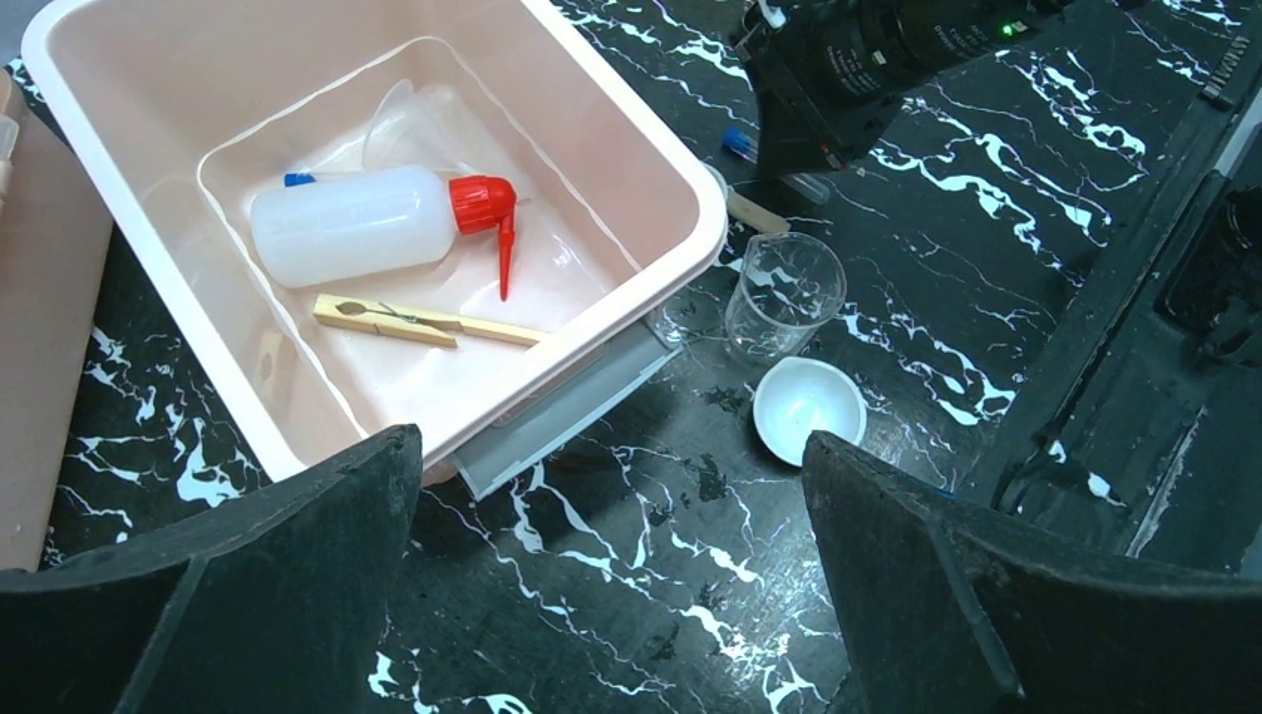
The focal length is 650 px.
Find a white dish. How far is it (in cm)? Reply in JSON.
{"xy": [808, 400], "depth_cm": 38.1}
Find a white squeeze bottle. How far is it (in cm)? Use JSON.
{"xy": [374, 222], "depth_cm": 37.4}
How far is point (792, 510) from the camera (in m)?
0.376
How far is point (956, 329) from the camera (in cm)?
41.4
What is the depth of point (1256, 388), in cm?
40.4
